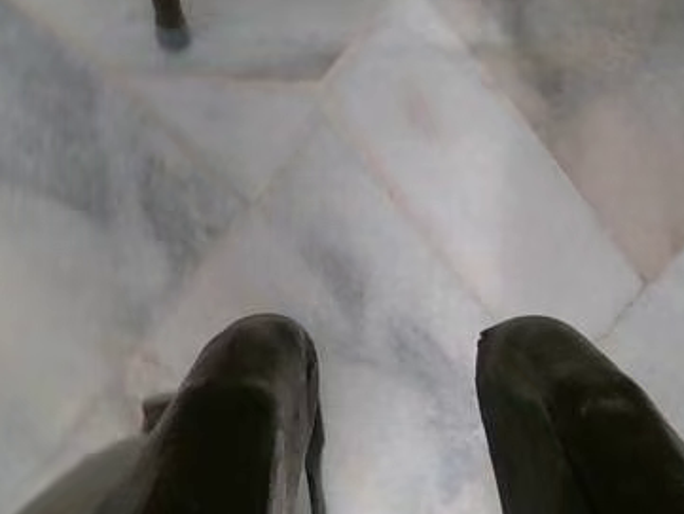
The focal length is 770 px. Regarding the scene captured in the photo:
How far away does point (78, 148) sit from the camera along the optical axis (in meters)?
0.63

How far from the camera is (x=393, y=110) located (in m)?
0.63

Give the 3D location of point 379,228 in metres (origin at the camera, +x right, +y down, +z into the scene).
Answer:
(0.030, -0.024, 0.626)

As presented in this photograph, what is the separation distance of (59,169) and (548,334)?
23.67 inches

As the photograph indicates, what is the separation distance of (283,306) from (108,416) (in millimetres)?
170

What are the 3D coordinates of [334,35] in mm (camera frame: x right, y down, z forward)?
(-7, -180, 626)

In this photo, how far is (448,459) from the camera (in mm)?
627

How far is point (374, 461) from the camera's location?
0.63 meters

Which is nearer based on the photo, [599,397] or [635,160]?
[599,397]

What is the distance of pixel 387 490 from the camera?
62.8 centimetres

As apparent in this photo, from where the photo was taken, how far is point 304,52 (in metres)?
0.63

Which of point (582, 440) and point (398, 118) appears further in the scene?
point (398, 118)

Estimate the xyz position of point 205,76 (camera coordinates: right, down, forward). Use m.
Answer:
(-0.111, -0.146, 0.625)

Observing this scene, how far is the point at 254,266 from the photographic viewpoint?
62.6cm

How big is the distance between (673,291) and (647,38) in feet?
0.69

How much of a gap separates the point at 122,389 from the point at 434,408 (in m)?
0.26

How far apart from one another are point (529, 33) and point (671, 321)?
26.5 cm

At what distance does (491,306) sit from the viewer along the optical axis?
626mm

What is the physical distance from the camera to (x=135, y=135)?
62.6 centimetres

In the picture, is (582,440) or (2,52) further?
(2,52)

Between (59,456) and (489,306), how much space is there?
37.6 cm
